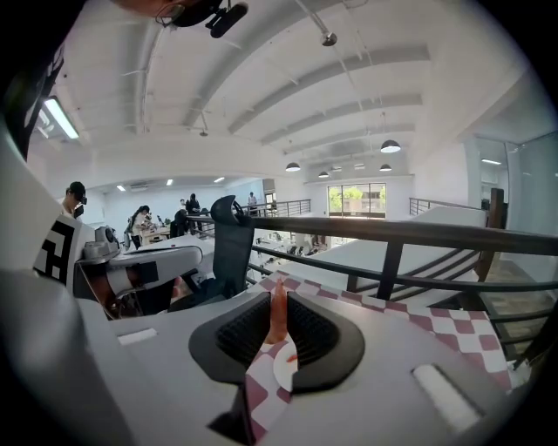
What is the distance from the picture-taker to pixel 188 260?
0.128 meters

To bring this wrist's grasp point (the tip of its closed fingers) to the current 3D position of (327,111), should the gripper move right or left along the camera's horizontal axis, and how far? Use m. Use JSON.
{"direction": "right", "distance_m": 1.405}

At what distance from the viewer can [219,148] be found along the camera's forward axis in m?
3.703

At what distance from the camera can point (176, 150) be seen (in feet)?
9.572

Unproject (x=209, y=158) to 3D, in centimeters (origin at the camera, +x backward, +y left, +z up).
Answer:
(-358.0, 214.6, 213.4)

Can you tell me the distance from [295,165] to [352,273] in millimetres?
4141

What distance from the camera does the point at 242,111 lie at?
2.834m

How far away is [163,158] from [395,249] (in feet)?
15.644

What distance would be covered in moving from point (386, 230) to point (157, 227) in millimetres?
4578

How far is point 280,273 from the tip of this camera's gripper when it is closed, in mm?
604

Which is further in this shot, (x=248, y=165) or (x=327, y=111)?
(x=248, y=165)

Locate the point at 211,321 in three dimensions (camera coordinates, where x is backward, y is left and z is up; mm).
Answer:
(-57, 36, -51)

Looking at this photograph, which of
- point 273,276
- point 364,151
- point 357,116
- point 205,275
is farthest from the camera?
point 364,151

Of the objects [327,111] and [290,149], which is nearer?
[327,111]

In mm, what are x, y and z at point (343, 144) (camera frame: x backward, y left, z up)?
(-4404, -2590, 3251)

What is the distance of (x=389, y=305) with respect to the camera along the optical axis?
345 mm

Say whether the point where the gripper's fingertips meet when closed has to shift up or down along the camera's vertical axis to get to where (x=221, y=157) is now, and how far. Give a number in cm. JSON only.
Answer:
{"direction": "up", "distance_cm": 229.9}

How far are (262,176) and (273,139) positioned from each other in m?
1.447

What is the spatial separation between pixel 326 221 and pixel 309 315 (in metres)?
0.516

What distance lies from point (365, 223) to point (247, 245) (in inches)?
21.47

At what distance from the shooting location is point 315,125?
10.825 ft

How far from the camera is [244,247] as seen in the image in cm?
67.3

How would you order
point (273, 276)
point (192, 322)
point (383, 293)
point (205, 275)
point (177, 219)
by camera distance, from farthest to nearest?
point (177, 219) > point (205, 275) > point (273, 276) > point (383, 293) > point (192, 322)

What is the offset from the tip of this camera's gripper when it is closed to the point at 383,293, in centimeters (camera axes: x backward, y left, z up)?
(-32.0, -44.2, -22.9)

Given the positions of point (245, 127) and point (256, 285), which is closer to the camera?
point (256, 285)

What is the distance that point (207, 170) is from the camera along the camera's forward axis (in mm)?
3626

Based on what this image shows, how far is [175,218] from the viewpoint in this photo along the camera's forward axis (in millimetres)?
1930
